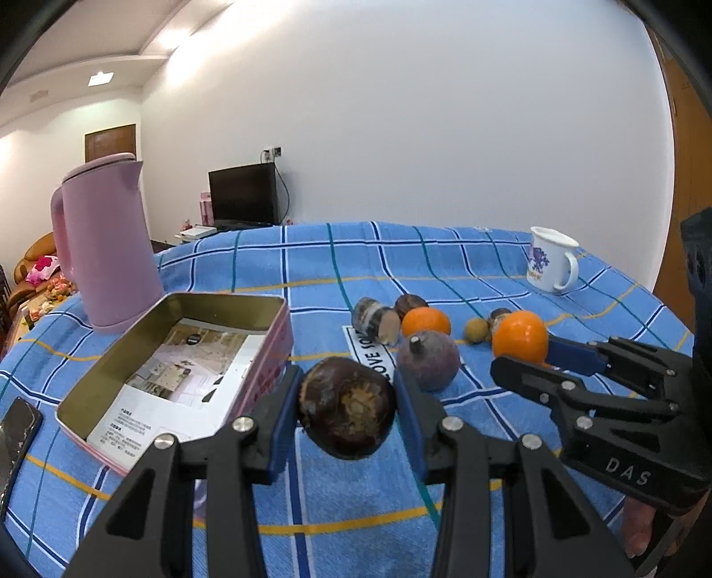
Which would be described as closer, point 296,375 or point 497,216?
point 296,375

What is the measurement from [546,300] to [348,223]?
353mm

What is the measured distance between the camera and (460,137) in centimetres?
109.4

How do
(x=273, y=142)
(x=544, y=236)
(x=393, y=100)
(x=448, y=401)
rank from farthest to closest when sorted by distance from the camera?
(x=273, y=142), (x=393, y=100), (x=544, y=236), (x=448, y=401)

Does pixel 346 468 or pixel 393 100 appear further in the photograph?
pixel 393 100

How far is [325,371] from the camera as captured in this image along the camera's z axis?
0.10 meters

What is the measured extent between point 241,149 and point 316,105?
2.528ft

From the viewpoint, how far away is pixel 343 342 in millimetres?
271

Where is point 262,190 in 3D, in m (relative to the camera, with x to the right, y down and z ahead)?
(-0.588, -0.775, 1.681)

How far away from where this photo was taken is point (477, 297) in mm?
355

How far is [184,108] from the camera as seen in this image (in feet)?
6.26

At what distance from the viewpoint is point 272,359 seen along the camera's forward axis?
20.4 centimetres

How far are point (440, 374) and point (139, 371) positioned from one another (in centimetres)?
27.9

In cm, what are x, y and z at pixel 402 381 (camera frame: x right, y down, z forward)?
(2.1, 3.1, 10.4)

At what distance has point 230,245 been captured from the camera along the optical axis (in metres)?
0.41

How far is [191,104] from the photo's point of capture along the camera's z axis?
6.043 feet

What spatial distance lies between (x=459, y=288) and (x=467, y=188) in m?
1.09

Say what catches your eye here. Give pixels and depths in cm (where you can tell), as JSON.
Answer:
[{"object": "pink kettle", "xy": [105, 240]}, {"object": "open tin", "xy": [263, 307], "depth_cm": 25.9}]
